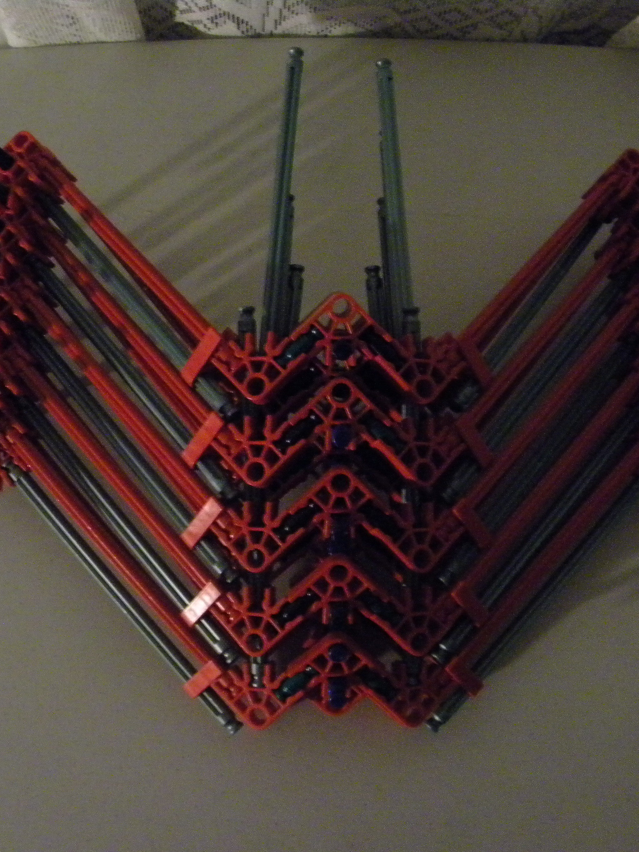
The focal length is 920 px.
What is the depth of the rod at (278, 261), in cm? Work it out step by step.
Endpoints: (302, 50), (274, 334)
Real span ≈ 10.4 cm
Span in pixels = √((302 − 274)² + (334 − 50)²) = 285 px
Distance from the camera = focal length × real span / span in pixels = 920 × 10.4 / 285 = 33.6 cm
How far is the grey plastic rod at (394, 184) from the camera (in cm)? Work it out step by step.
Endpoints: (378, 61), (404, 334)
Real span ≈ 10.1 cm
Span in pixels = √((404 − 378)² + (334 − 61)²) = 274 px
Distance from the camera = focal length × real span / span in pixels = 920 × 10.1 / 274 = 33.9 cm
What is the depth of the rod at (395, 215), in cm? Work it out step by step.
Endpoints: (376, 62), (404, 334)
Real span ≈ 10.0 cm
Span in pixels = √((404 − 376)² + (334 − 62)²) = 273 px
Distance from the camera = focal length × real span / span in pixels = 920 × 10.0 / 273 = 33.7 cm
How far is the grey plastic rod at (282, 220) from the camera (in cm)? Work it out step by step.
Endpoints: (302, 50), (273, 332)
Real span ≈ 10.3 cm
Span in pixels = √((302 − 273)² + (332 − 50)²) = 283 px
Distance from the camera = focal length × real span / span in pixels = 920 × 10.3 / 283 = 33.5 cm
